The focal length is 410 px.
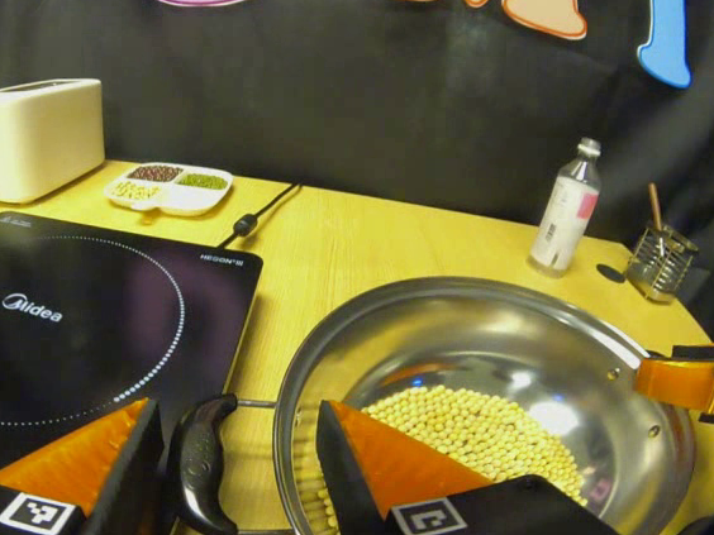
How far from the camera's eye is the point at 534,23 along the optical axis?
449 mm

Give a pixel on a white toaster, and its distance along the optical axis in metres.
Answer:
[34, 138], 0.354 metres

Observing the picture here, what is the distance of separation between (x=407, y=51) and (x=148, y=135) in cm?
44.6

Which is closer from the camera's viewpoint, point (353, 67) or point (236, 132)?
point (353, 67)

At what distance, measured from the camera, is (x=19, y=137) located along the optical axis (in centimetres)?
33.0

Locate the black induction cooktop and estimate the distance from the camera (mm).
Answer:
(15, 330), 170 mm

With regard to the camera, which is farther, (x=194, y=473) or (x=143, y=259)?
(x=143, y=259)

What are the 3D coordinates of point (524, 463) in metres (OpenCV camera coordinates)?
(0.115, 0.137, 0.210)

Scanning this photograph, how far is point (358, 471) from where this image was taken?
0.105 metres

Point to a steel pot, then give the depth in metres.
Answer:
(446, 292), 0.252 metres

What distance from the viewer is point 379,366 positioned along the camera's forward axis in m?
0.236

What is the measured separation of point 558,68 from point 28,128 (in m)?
0.756

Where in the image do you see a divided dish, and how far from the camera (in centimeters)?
[167, 187], 48.2 centimeters

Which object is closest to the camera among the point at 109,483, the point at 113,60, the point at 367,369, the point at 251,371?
the point at 109,483

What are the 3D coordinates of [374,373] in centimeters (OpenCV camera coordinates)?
(1.3, 7.1, 23.5)

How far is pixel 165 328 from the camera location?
216mm

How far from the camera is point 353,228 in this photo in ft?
1.690

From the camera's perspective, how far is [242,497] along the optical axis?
0.554 ft

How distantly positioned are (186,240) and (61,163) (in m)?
0.250

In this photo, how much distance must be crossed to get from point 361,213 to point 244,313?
1.141ft

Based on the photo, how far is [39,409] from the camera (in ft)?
0.446
